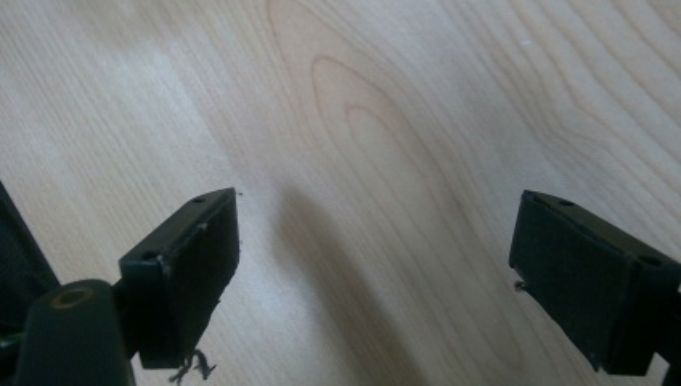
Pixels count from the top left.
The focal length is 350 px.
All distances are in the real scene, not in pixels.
the spot at pixel x=609, y=353 ↔ the spot at pixel x=509, y=349 distance: 6 cm
which farther the spot at pixel x=633, y=256 or the spot at pixel x=301, y=16: the spot at pixel x=301, y=16
the spot at pixel x=193, y=361 depth: 12 cm
